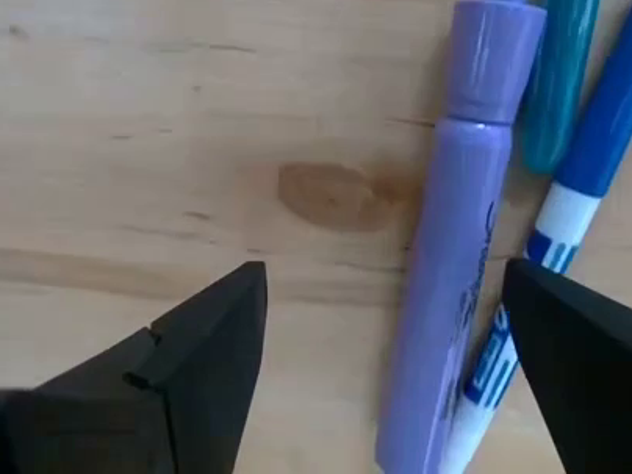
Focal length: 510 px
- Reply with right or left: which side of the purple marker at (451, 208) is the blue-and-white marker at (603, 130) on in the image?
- right
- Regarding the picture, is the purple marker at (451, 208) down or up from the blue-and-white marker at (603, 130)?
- down
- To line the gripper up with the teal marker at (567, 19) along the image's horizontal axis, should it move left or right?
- right
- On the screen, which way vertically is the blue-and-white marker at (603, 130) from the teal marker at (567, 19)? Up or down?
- down
